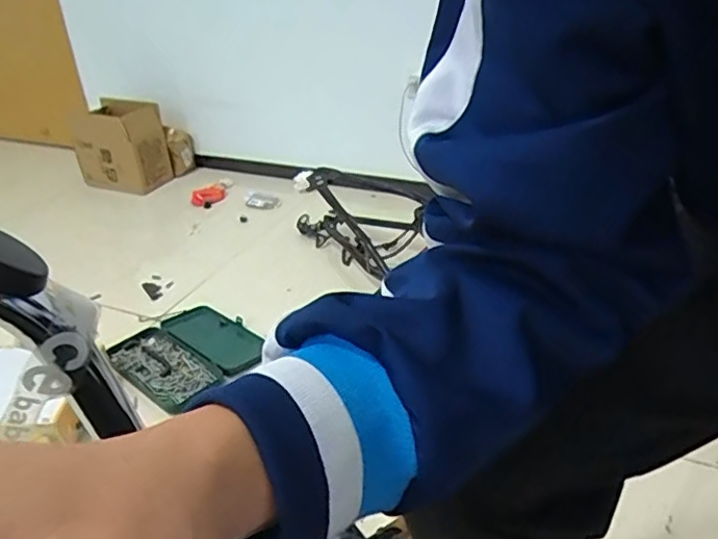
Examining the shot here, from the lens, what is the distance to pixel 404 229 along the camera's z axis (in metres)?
1.47

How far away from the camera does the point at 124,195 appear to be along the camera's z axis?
1870 millimetres

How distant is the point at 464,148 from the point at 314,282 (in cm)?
121.1

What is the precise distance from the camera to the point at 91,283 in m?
1.50

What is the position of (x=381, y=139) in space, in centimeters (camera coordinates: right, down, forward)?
(8.1, -46.9, 218.5)

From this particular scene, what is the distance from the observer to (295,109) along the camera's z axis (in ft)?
6.88

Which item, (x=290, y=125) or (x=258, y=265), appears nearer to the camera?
(x=258, y=265)

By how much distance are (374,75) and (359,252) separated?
875 millimetres

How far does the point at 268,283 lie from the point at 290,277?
0.180 ft

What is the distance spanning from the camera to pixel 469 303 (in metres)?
0.25

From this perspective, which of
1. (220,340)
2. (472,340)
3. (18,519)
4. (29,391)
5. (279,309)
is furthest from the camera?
(279,309)

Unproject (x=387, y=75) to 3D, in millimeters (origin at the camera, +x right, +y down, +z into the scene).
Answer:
(101, -687, 2138)

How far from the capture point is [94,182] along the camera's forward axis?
6.375 feet

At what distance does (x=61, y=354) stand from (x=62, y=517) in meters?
0.21

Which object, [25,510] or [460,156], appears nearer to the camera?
[25,510]

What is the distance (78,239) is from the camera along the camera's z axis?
5.301 ft

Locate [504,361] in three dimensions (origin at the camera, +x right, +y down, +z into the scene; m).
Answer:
(0.058, 0.037, 0.242)

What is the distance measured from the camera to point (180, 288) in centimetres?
141.2

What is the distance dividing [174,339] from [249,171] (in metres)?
0.85

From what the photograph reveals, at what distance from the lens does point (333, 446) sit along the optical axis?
190 millimetres

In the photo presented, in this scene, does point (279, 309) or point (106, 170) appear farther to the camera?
point (106, 170)

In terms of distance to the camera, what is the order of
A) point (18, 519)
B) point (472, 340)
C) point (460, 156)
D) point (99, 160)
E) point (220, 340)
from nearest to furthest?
point (18, 519)
point (472, 340)
point (460, 156)
point (220, 340)
point (99, 160)

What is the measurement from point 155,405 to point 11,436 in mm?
793
